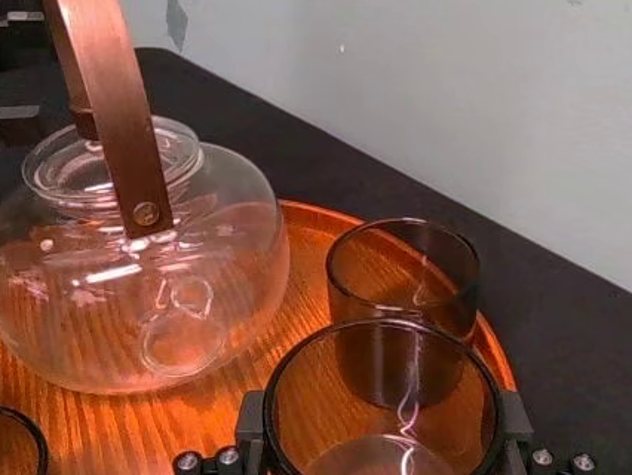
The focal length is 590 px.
> am i right that point (420,392) is further from camera than point (45,0)
Return a boolean.
false
> what depth is point (546,272) at
34.5cm
> Determine whether point (617,281) is located at a distance greater than 20cm from the camera. Return a boolean.
true
> In this image, which is closer: point (565,169) or point (8,126)?
point (8,126)
> distance camera point (536,297)
32.5cm
> What is the Euclidean distance between point (565,169) and point (45,0)?
29.3cm
